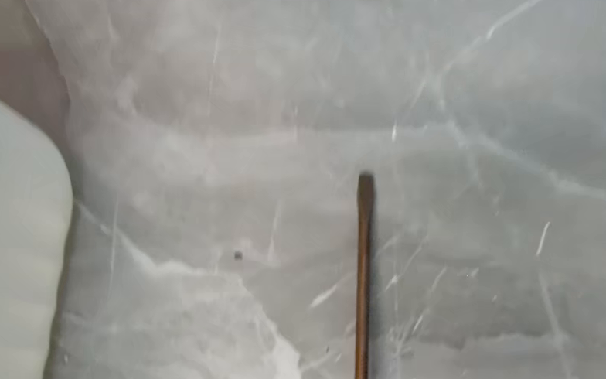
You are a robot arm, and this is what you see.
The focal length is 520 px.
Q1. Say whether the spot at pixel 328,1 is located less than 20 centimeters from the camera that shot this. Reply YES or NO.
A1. NO

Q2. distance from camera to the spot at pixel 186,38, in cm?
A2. Maybe 25.7 centimeters.

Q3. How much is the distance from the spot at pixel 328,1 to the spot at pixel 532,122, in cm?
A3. 10.4 centimeters

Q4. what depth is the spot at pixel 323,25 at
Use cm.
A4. Somewhere near 23.7 centimeters.

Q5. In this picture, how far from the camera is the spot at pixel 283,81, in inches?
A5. Roughly 9.2 inches.

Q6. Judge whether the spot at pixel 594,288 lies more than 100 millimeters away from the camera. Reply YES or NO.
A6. YES

